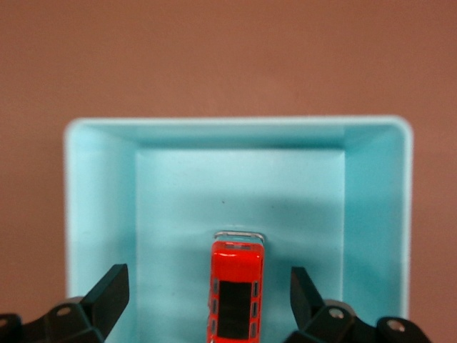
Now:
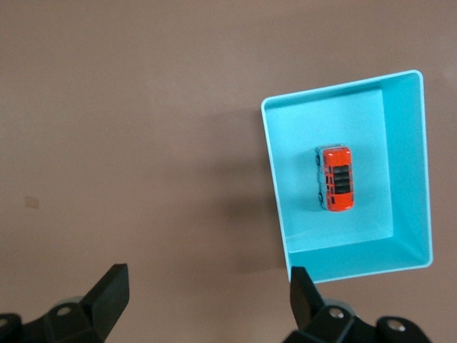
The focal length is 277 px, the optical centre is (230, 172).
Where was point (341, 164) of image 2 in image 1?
[239, 280]
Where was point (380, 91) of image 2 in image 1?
[341, 154]
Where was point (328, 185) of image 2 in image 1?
[210, 316]
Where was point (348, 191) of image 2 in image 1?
[245, 337]
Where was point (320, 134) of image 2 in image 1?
[228, 209]
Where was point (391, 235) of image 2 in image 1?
out of view
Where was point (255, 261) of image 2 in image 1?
out of view
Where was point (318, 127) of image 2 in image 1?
[226, 196]
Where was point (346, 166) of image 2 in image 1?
[248, 286]
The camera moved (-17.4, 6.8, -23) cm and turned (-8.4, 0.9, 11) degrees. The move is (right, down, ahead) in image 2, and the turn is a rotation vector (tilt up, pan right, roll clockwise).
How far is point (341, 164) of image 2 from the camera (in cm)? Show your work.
Match in image 1: (239, 280)
Lens distortion: small
Corrected for the turn = (239, 280) rotated by (8.4, -0.9, -11) degrees = (250, 233)
Disparity in x = 250 - 341 = -91 px
Pixels from centre = 250 - 230 = 20 px
Depth = (focal length * move right - pixels from centre * move ahead) / disparity = (277 * (-17.4) - 20 * (-23)) / (-91) = (-4819.8 - (-460)) / (-91) = -4359.8 / (-91) = 47.9 cm
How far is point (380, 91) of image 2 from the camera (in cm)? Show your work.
Match in image 1: (341, 154)
Lens distortion: small
Corrected for the turn = (341, 154) rotated by (8.4, -0.9, -11) degrees = (329, 92)
Disparity in x = 329 - 380 = -51 px
Pixels from centre = 329 - 230 = 99 px
Depth = (focal length * move right - pixels from centre * move ahead) / disparity = (277 * (-17.4) - 99 * (-23)) / (-51) = (-4819.8 - (-2277)) / (-51) = -2542.8 / (-51) = 49.9 cm
